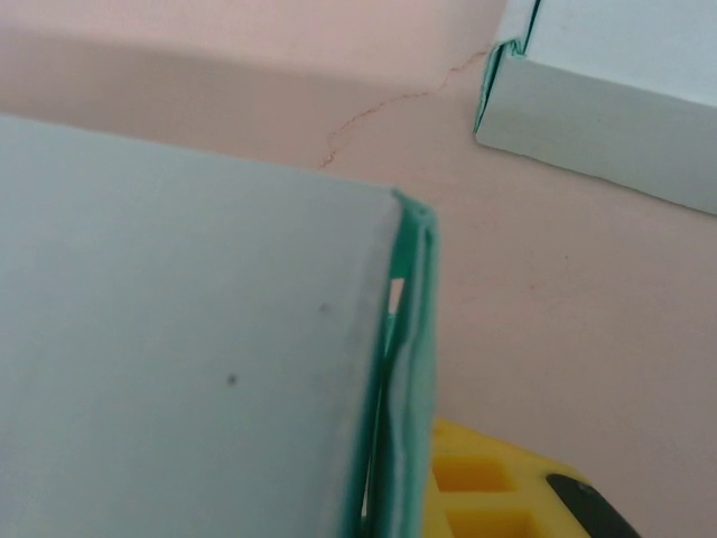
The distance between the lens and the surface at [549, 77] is 4.0 inches.
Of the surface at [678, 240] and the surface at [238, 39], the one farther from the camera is the surface at [238, 39].
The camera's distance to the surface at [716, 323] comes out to 4.8 inches.
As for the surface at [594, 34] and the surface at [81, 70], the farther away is the surface at [81, 70].
